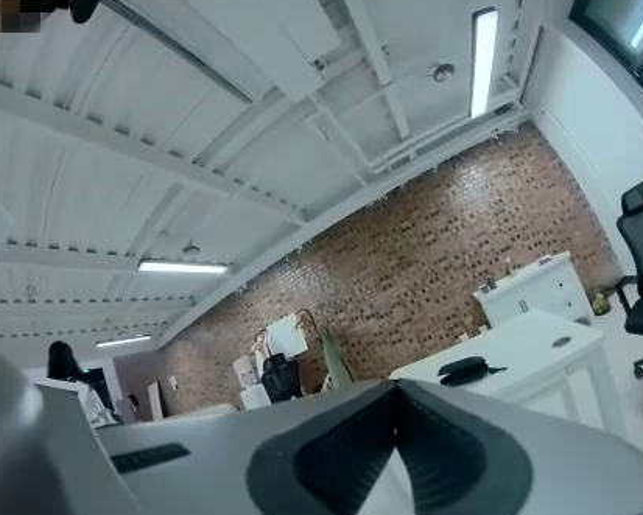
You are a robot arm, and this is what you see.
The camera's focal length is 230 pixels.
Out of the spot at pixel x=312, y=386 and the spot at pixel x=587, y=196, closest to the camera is the spot at pixel x=587, y=196.
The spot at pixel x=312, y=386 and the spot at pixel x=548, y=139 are 4.39 m apart.
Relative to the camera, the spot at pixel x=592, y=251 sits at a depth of 1.45 m.
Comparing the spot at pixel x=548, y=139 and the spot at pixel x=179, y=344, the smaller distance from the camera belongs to the spot at pixel x=548, y=139.
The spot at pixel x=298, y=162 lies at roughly 2.51 m from the camera.
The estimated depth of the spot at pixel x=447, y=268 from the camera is 2.33 m.
